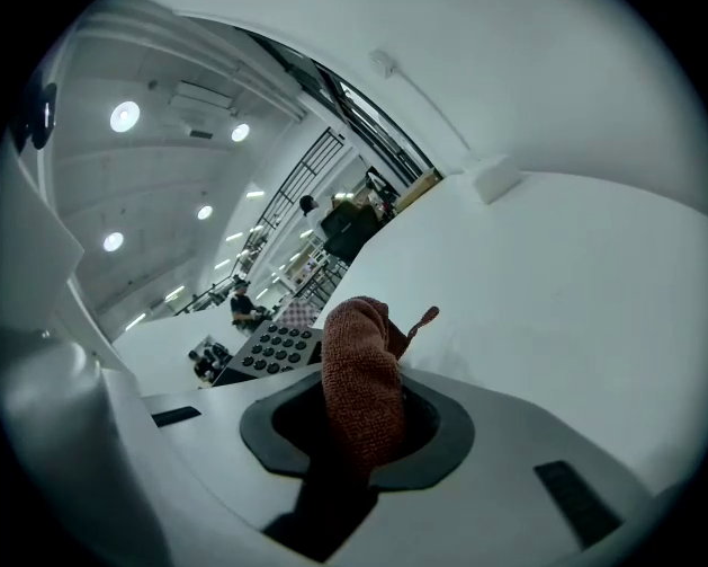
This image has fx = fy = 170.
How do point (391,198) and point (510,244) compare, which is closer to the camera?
Point (510,244).

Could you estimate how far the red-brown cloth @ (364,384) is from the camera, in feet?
0.2 ft.

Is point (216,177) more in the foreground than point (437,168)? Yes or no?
No.

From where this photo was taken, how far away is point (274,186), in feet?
16.1 ft.

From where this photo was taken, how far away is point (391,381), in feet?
0.2 ft.

